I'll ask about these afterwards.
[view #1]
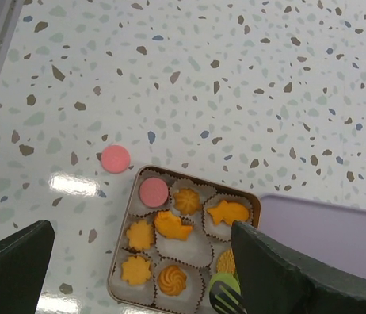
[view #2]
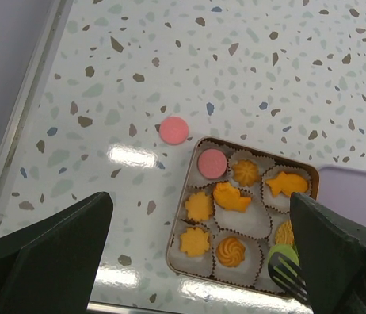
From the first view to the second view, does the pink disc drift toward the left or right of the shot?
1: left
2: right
2
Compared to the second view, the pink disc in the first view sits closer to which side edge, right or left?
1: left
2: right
1
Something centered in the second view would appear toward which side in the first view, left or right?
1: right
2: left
2
